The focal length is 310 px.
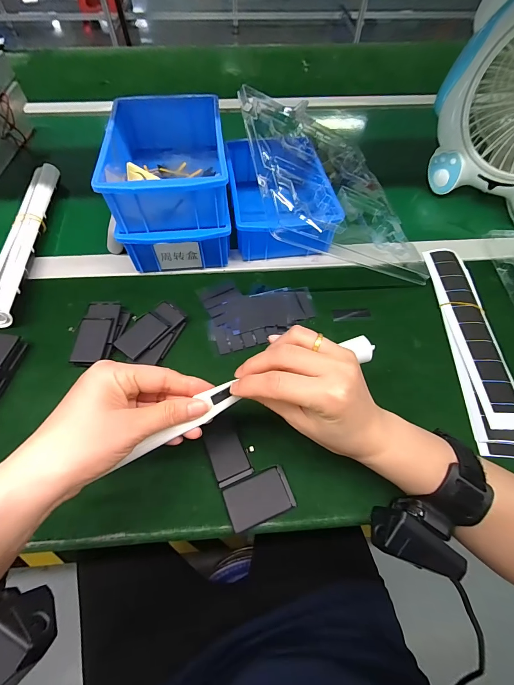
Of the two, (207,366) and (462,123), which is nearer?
(207,366)

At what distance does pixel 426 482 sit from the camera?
0.23m

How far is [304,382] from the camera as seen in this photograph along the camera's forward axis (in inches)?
8.11

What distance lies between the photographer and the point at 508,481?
0.24m

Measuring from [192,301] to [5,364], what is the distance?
207 millimetres

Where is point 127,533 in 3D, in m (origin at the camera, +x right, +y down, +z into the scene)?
(-0.109, 0.162, 0.264)

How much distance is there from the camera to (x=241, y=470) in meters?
0.29

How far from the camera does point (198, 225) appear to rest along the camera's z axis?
35.9 cm

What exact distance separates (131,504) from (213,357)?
0.522 ft

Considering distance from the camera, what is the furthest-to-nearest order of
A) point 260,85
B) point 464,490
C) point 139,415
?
point 260,85 → point 464,490 → point 139,415

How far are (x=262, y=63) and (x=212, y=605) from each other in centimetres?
112.6

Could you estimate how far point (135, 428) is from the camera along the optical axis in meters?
0.20

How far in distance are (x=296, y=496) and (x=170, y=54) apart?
40.76 inches

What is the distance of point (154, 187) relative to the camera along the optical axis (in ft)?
1.04

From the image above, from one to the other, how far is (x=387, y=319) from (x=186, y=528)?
0.32m

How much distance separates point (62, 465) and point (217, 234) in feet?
0.93

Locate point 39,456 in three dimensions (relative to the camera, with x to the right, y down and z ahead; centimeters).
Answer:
(-12.2, 6.4, 17.5)

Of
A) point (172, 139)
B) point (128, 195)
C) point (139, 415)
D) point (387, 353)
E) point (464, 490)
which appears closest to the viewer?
point (139, 415)

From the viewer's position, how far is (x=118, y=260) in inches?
17.02

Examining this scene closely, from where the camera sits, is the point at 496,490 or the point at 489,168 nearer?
the point at 496,490

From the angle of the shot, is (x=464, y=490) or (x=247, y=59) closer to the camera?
(x=464, y=490)

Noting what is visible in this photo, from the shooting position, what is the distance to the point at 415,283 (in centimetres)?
41.6

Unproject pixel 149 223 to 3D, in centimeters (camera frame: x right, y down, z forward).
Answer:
(-12.1, -13.4, 35.1)
